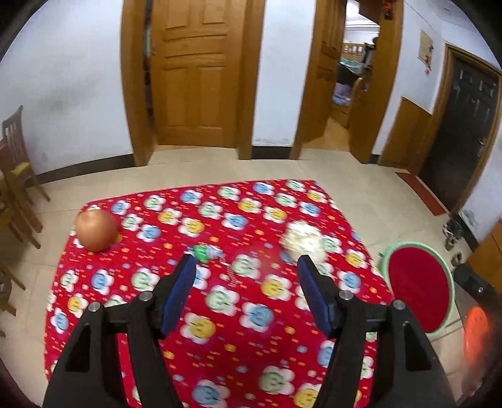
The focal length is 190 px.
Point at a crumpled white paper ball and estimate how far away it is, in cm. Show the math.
Location: (303, 242)
Opposite edges: (280, 239), (324, 246)
Apparent span = sqrt((324 - 280)^2 + (246 - 239)^2) = 45 px
Physical span: about 6.3 cm
Depth = focal length * physical span / apparent span = 190 * 6.3 / 45 = 26.6 cm
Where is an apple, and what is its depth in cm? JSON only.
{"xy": [96, 230], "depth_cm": 22.3}
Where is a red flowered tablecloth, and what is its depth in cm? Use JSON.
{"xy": [220, 314], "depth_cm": 20.5}
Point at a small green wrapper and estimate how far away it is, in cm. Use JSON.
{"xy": [204, 253], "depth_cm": 25.5}
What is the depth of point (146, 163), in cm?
144.7
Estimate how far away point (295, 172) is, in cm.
150.9
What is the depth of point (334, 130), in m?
2.483
